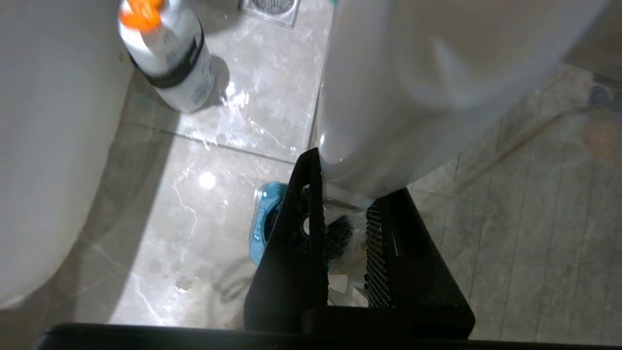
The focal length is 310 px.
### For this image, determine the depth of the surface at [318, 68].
approx. 57.2cm

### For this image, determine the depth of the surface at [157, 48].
approx. 29.7cm

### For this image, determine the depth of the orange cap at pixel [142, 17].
approx. 26.6cm

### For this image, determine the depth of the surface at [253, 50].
approx. 55.9cm

